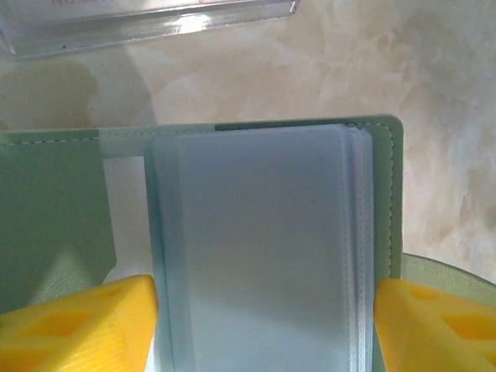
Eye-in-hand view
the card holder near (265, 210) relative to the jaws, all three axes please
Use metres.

Left 0.000 metres / up 0.017 metres / forward 0.017 metres

